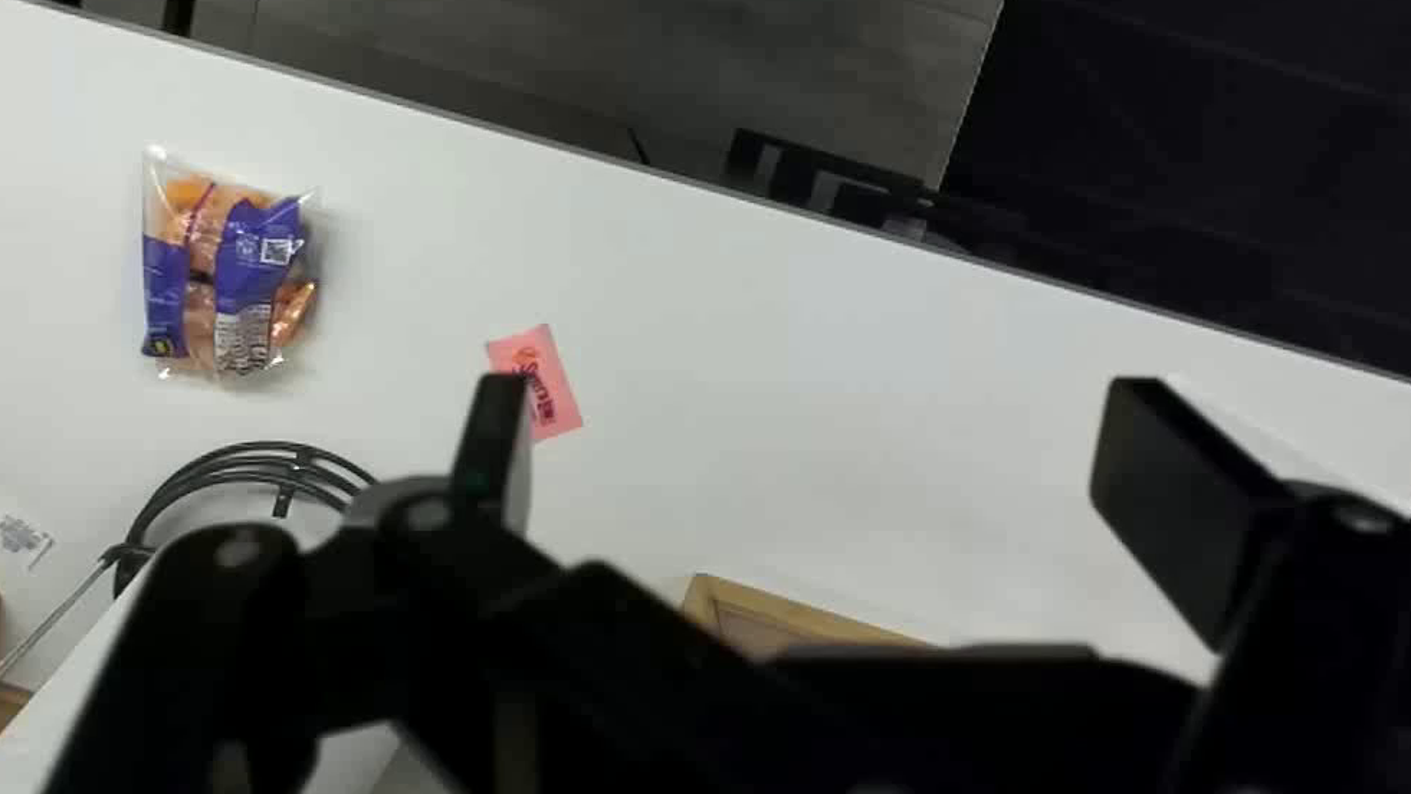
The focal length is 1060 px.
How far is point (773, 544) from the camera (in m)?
0.60
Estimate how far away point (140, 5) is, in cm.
79.4
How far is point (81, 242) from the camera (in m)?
0.56
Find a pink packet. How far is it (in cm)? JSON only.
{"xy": [524, 353], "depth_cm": 57.4}
